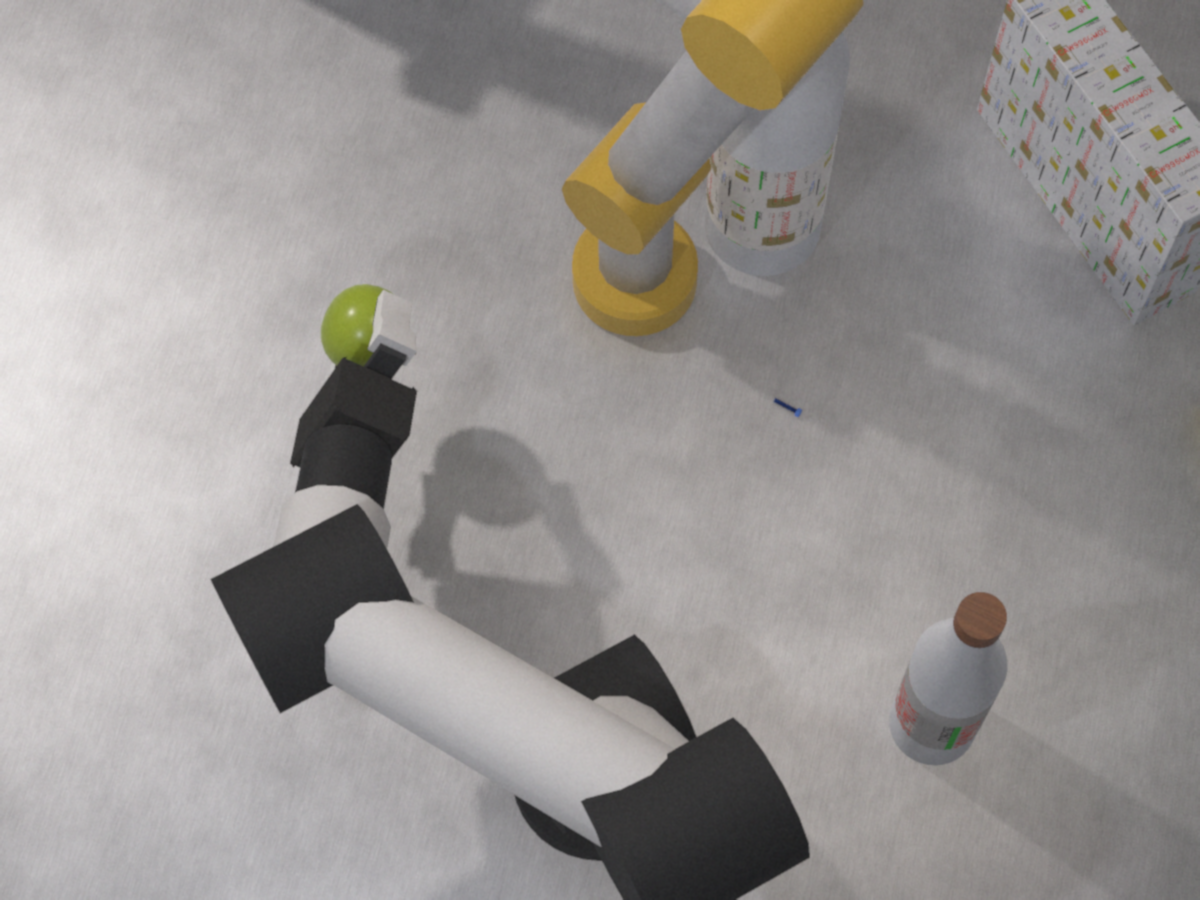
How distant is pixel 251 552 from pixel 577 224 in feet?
1.149

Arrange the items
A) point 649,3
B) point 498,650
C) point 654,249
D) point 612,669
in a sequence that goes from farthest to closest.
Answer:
1. point 649,3
2. point 654,249
3. point 612,669
4. point 498,650

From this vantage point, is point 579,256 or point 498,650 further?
point 579,256

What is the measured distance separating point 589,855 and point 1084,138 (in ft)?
2.002

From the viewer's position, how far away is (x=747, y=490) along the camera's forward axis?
1.654 m

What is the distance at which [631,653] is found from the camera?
1.460 metres

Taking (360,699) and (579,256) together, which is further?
(579,256)

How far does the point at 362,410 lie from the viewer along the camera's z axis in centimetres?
147.1

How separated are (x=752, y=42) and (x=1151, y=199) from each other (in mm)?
450

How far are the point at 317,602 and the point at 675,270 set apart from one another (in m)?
0.456

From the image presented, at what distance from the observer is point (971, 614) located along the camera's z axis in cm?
137.3

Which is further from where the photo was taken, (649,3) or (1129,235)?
(649,3)

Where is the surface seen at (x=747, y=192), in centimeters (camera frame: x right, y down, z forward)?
(10.3, -18.0, 161.1)

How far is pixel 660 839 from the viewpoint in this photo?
1.260m

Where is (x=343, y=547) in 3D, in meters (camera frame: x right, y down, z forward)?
(-0.152, 0.058, 1.364)

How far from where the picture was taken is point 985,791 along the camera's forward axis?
156.7 centimetres

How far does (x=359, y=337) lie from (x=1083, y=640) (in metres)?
0.545

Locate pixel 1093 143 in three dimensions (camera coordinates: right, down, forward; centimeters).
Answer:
(34.7, -21.6, 162.0)

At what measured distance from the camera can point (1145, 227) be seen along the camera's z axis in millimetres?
1609

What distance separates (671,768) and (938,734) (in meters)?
0.286

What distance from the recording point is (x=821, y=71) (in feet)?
4.903

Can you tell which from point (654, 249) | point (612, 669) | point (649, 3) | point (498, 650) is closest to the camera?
point (498, 650)

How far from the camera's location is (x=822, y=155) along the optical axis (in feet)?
5.187
